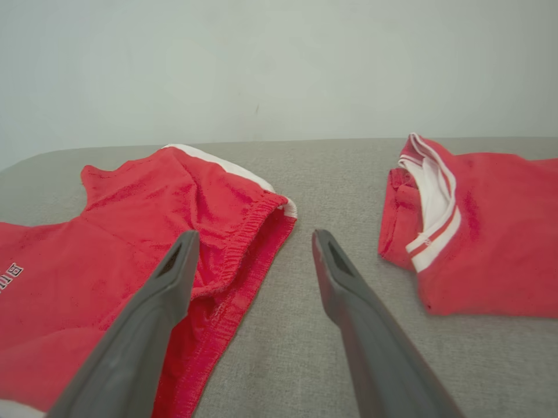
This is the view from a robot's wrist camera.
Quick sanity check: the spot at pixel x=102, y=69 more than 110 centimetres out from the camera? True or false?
false

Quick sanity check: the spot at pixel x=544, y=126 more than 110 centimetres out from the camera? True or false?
false

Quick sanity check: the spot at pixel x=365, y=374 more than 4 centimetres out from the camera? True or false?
true

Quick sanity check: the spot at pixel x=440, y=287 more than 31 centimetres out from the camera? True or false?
false

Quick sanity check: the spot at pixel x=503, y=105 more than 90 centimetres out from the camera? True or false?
false

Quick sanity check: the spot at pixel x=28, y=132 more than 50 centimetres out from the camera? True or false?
true

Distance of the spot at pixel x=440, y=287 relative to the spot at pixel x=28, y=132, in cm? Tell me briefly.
About 101.5 centimetres.

